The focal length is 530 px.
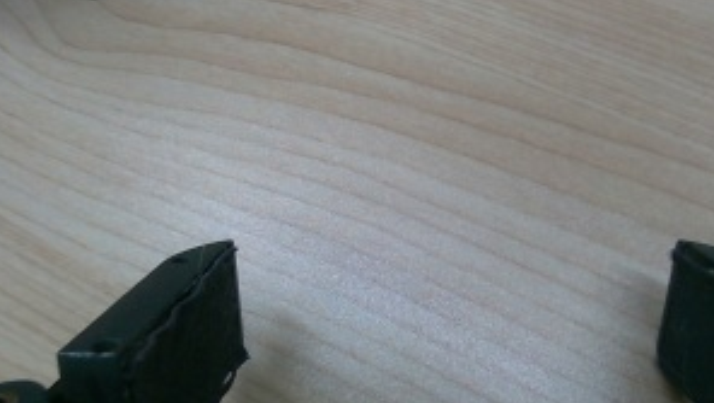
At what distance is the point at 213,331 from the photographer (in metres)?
0.082

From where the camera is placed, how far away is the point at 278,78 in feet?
0.455

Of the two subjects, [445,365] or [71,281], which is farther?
[71,281]

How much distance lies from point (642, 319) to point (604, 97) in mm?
53

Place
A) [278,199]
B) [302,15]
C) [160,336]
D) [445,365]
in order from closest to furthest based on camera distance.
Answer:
[160,336], [445,365], [278,199], [302,15]

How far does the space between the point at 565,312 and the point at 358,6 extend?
3.77 inches

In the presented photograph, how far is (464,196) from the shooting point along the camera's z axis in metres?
0.116

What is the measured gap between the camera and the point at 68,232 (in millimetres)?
130

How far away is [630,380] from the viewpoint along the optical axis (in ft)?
0.310

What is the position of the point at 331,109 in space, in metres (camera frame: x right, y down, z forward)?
(-0.006, -0.022, 0.132)

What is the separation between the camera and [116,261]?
125 mm

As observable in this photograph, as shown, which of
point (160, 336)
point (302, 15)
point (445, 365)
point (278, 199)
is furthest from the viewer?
point (302, 15)

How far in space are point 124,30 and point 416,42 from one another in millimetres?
82

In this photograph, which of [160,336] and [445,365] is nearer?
[160,336]

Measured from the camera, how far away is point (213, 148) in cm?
13.3

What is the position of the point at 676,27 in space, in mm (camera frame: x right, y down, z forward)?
(79, -43, 125)

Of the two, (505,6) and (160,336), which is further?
(505,6)

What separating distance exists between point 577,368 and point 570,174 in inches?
1.67

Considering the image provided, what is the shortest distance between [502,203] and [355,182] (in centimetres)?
3.4

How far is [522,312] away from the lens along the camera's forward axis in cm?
10.3

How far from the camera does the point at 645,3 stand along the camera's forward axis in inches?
5.10

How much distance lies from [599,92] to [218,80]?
9.6cm

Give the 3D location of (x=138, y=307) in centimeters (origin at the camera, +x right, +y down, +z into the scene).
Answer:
(-2.9, 1.4, 7.2)
